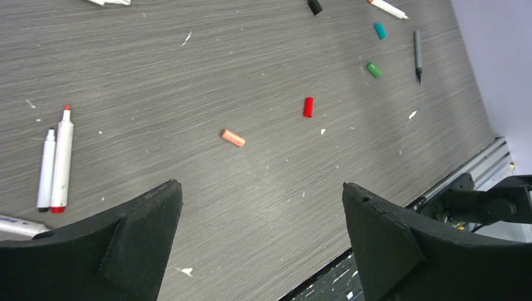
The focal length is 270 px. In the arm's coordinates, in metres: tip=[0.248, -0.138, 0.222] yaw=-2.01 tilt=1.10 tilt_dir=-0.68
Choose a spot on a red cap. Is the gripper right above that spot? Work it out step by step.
Red cap: pixel (56, 209)
Where the gripper would land: (191, 192)
Offset right in the image ≈ -0.134 m
Offset up in the image ≈ -0.019 m
Image right, in the arm's axes = (cos(yaw), sin(yaw)) = (cos(-2.01), sin(-2.01)) = (-0.425, -0.905)
Image up, in the arm's axes = (-sin(yaw), cos(yaw)) = (0.905, -0.425)
Move = offset right · image right + offset up · image up = -0.134 · (-0.425, -0.905) + (-0.019) · (0.905, -0.425) = (0.040, 0.129) m
Goal = tip + move = (0.248, -0.138) + (0.040, 0.129) = (0.288, -0.009) m
Length of the move = √(0.040² + 0.129²) = 0.135 m
Lined up (within 0.02 m)? 0.135 ≥ 0.02, so no
